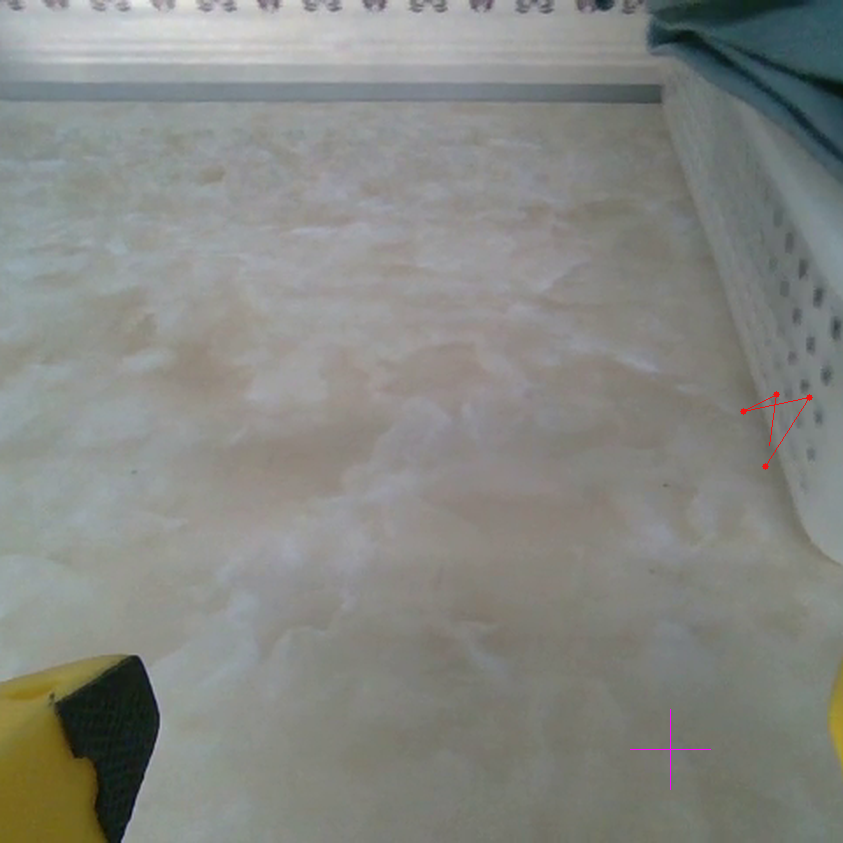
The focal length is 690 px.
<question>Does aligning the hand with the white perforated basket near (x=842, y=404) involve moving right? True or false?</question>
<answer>true</answer>
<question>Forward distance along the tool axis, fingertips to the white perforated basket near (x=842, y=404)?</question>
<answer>0.066 metres</answer>
